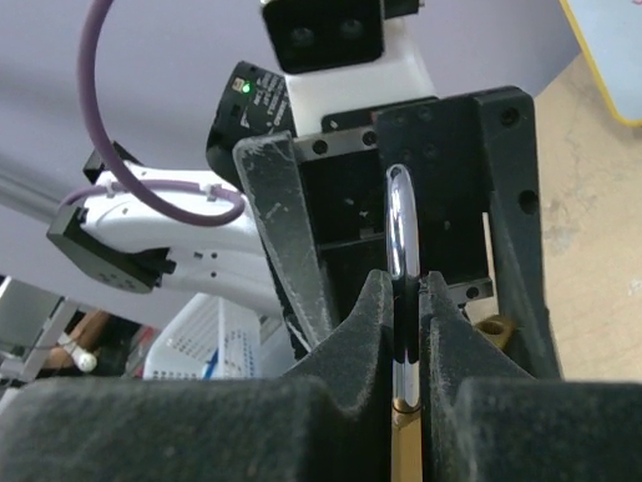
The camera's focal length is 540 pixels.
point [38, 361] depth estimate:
1.229 m
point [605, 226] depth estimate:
0.535 m
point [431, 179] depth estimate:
0.214 m
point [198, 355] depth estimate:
1.111 m
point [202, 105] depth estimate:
0.740 m
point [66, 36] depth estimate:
0.671 m
